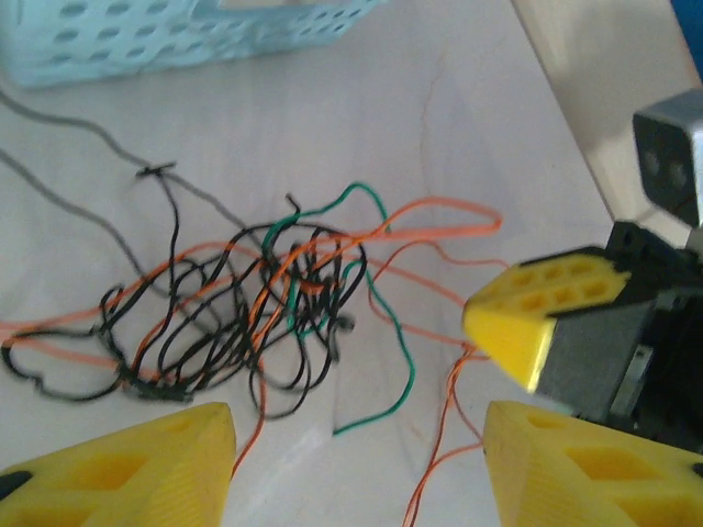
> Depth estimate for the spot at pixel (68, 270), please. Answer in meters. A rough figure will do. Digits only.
0.17
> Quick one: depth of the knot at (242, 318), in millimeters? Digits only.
206
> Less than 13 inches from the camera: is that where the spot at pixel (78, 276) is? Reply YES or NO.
YES
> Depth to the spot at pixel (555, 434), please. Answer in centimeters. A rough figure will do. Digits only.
7
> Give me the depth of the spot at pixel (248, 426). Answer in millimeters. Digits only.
201
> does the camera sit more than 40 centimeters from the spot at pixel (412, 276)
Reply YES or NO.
NO
